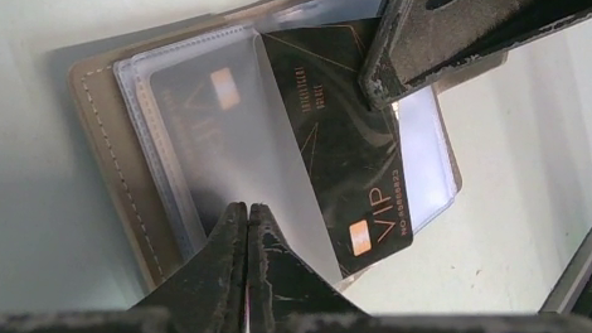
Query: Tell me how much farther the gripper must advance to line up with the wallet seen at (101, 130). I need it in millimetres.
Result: 7mm
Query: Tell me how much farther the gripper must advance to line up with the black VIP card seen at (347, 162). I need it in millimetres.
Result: 32mm
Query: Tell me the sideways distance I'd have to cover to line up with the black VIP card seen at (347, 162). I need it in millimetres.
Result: 33mm right
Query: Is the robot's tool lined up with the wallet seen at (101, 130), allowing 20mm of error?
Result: no
